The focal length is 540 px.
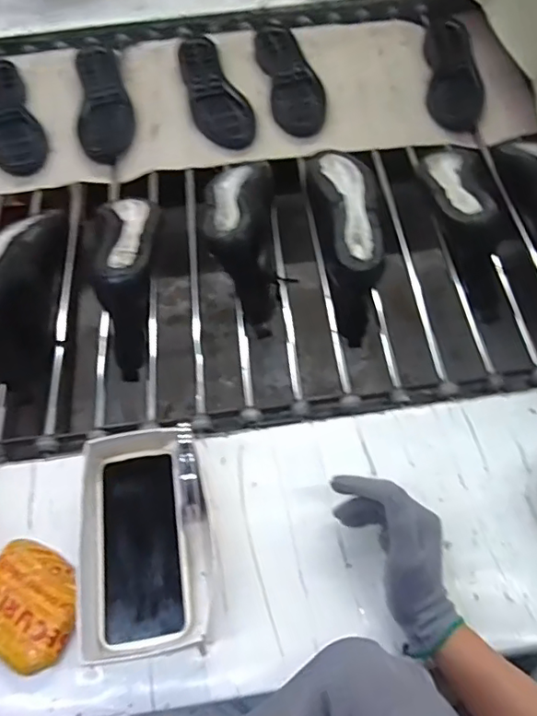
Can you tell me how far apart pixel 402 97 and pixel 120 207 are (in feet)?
1.718

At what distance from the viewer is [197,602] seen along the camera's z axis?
19.38 inches

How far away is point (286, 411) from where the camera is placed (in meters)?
0.617

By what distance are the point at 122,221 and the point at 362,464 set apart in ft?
1.363

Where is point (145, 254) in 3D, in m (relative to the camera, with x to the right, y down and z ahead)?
(-0.138, -0.116, 0.606)

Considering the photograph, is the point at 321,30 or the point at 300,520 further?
the point at 321,30

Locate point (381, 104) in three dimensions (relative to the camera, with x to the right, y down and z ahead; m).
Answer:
(0.191, -0.426, 0.892)

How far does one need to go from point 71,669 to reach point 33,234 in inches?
19.33

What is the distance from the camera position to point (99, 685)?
47.0cm

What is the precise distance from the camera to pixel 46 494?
0.558 metres

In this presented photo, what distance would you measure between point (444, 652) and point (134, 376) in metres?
0.436

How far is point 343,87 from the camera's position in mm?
892

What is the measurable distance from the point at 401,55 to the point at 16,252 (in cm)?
75.1

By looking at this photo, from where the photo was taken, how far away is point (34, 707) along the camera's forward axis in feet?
1.531

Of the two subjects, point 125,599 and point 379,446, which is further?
point 379,446

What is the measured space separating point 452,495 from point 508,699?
0.178 metres

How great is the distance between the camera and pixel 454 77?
89.7 centimetres

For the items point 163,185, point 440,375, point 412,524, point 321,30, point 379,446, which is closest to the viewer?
point 412,524

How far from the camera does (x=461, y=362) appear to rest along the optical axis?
2.561ft

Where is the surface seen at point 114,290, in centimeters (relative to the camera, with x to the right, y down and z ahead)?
(-16.8, -7.4, 59.0)

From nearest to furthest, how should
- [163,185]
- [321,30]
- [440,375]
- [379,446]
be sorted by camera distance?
[379,446] → [440,375] → [163,185] → [321,30]

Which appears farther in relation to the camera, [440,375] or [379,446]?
[440,375]

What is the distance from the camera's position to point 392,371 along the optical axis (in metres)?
0.651
